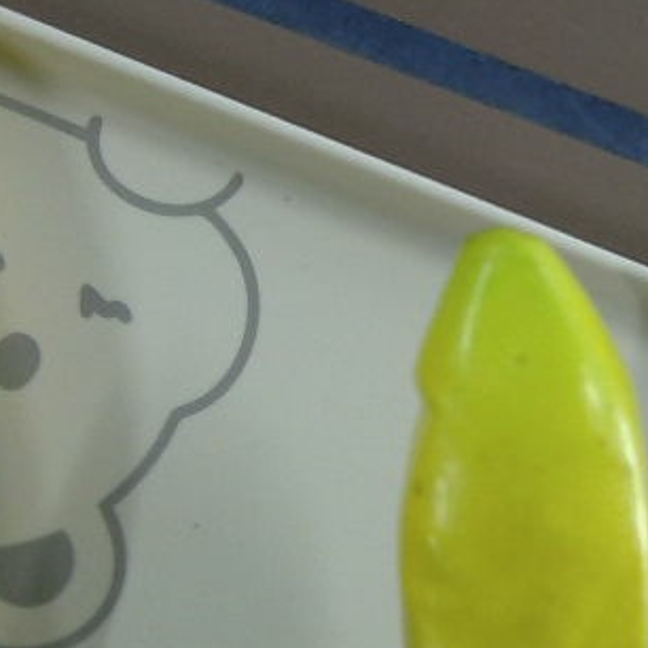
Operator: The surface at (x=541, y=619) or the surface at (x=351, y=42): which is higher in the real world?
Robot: surface at (x=541, y=619)
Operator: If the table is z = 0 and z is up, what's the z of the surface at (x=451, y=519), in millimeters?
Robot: 60
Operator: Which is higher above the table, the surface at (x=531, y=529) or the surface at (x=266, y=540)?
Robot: surface at (x=531, y=529)
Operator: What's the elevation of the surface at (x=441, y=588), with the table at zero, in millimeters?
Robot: 60
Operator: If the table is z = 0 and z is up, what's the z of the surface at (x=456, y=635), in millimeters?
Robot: 61
